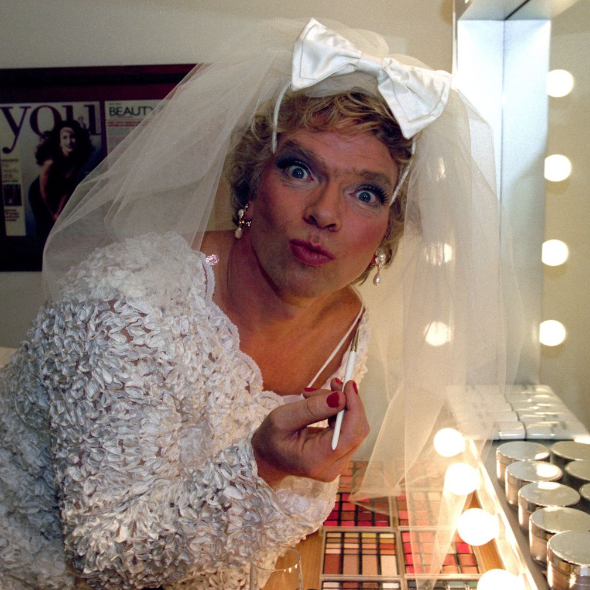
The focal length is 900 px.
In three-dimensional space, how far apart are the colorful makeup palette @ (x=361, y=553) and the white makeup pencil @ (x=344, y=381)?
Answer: 269 millimeters
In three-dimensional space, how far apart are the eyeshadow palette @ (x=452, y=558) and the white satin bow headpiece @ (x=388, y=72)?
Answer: 579 millimeters
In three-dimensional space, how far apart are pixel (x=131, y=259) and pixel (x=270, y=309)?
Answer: 188 millimeters
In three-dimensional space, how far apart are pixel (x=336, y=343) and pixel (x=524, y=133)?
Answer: 439 millimeters
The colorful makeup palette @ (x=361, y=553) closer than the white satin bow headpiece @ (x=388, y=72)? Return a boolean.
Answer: false
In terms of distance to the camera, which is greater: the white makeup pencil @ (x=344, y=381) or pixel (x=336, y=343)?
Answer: pixel (x=336, y=343)
